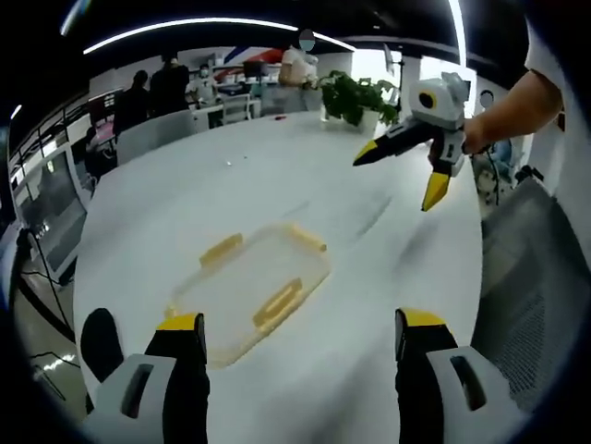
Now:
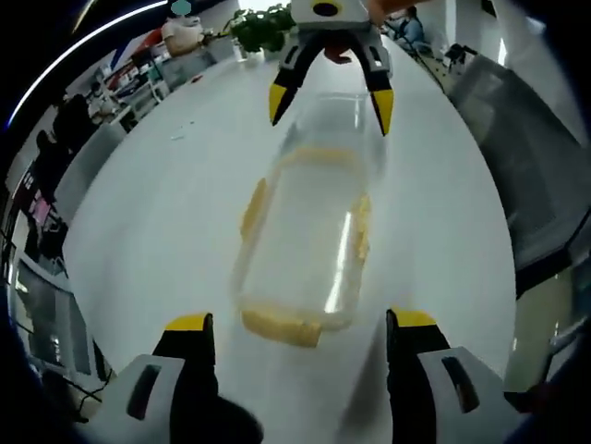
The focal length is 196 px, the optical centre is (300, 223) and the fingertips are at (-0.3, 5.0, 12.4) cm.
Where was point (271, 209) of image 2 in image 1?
[236, 258]
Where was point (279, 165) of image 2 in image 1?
[266, 228]
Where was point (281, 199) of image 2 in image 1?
[248, 254]
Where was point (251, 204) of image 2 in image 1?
[219, 246]
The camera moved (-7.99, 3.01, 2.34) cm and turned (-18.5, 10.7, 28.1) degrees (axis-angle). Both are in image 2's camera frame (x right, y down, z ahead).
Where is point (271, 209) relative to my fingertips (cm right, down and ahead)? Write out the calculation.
Match in image 1: (236, 258)
Lens distortion: small
With the camera's turn undone = (236, 258) rotated by (18.5, -10.7, -28.1) degrees = (207, 233)
Disparity in x = 207 - 271 = -64 px
Pixels from centre = 207 - 300 = -93 px
Depth = (focal length * move right - pixels from centre * move ahead) / disparity = (196 * (-7.99) - (-93) * 2.34) / (-64) = (-1566.04 - (-217.62)) / (-64) = -1348.42 / (-64) = 21.1 cm
Right of the camera = (x - centre x) * depth / focal length = (271 - 300) * 21.1 / 196 = -3.1 cm
Down from the camera = (y - centre y) * depth / focal length = (209 - 223) * 21.1 / 196 = -1.5 cm
From the fingertips = (right, down, depth) - fingertips = (-3.1, -1.5, 21.1) - (-0.3, 5.0, 12.4) = (-2.8, -6.5, 8.7) cm
Would the fingertips close on that exact spot? no
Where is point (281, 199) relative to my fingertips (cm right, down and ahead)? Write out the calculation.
Match in image 1: (248, 254)
Lens distortion: small
With the camera's turn undone = (248, 254) rotated by (18.5, -10.7, -28.1) degrees = (216, 224)
Disparity in x = 216 - 281 = -65 px
Pixels from centre = 216 - 300 = -84 px
Depth = (focal length * move right - pixels from centre * move ahead) / disparity = (196 * (-7.99) - (-84) * 2.34) / (-65) = (-1566.04 - (-196.56)) / (-65) = -1369.48 / (-65) = 21.1 cm
Right of the camera = (x - centre x) * depth / focal length = (281 - 300) * 21.1 / 196 = -2.0 cm
Down from the camera = (y - centre y) * depth / focal length = (199 - 223) * 21.1 / 196 = -2.6 cm
From the fingertips = (right, down, depth) - fingertips = (-2.0, -2.6, 21.1) - (-0.3, 5.0, 12.4) = (-1.7, -7.6, 8.7) cm
Would the fingertips close on that exact spot? no
